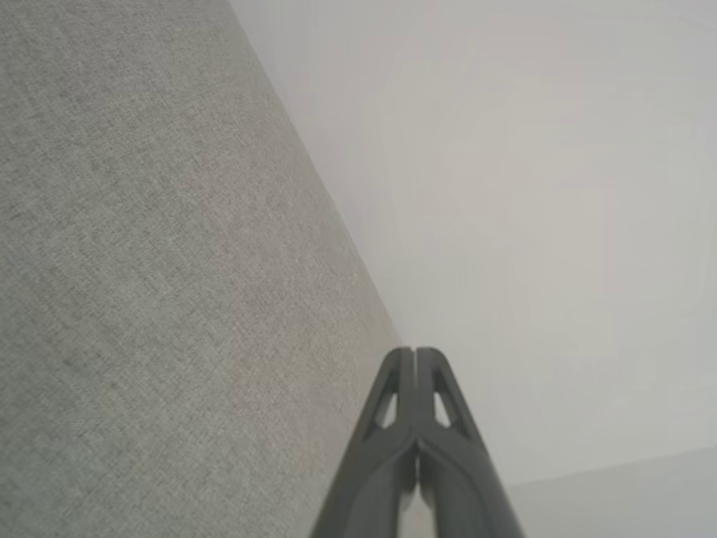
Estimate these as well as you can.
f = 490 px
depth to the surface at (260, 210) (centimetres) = 32.2
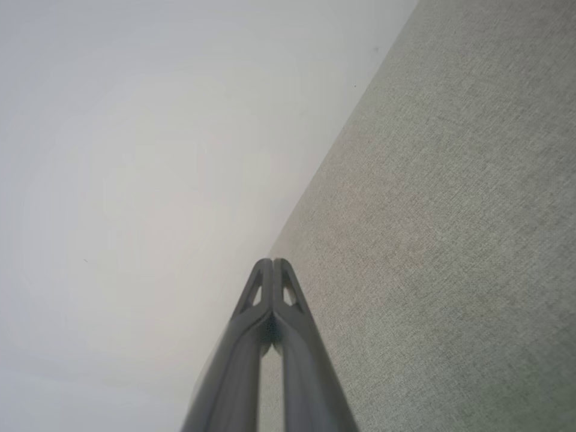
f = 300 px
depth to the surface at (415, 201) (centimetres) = 20.9
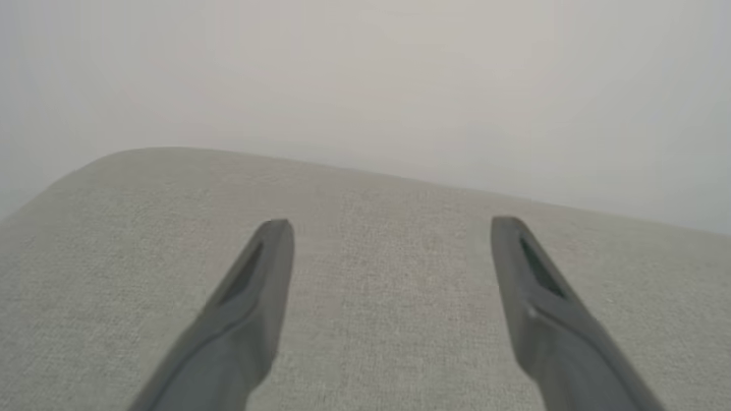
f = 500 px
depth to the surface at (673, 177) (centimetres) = 65.9
